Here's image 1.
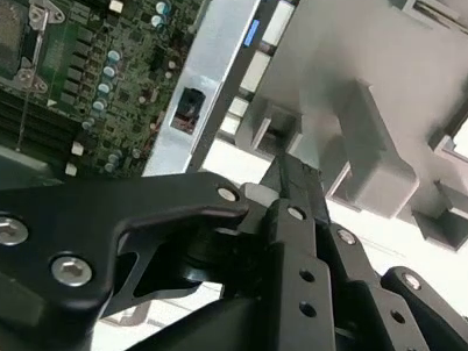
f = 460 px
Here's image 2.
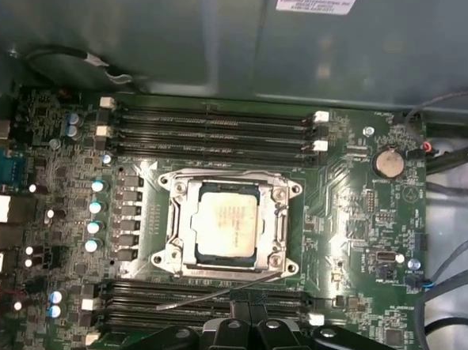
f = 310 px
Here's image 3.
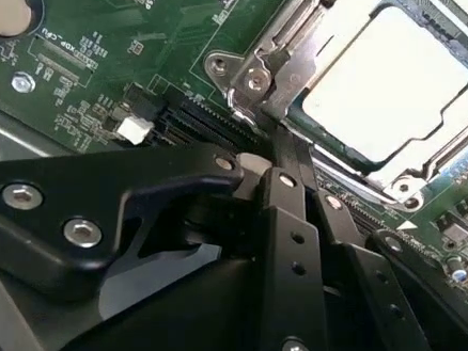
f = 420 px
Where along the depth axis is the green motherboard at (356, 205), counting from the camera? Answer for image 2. The camera is 23 centimetres from the green motherboard at (356, 205).
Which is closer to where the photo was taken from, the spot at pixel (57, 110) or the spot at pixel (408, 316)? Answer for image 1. The spot at pixel (408, 316) sits closer.
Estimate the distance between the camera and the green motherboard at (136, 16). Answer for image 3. Somewhere near 14 centimetres.
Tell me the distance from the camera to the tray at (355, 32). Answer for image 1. Approximately 33 centimetres.
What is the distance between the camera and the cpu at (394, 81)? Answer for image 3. 13 centimetres.
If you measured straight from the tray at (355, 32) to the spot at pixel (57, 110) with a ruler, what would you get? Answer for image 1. I get 23 centimetres.
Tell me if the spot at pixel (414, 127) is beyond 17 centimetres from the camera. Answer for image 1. yes
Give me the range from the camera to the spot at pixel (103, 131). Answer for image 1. It's 37 centimetres away.
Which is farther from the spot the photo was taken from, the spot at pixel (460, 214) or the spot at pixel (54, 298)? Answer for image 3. The spot at pixel (460, 214), it's more distant.
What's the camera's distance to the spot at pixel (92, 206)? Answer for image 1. 9 centimetres from the camera.
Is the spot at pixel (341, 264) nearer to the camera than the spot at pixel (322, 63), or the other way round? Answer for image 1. Looks like the spot at pixel (341, 264).
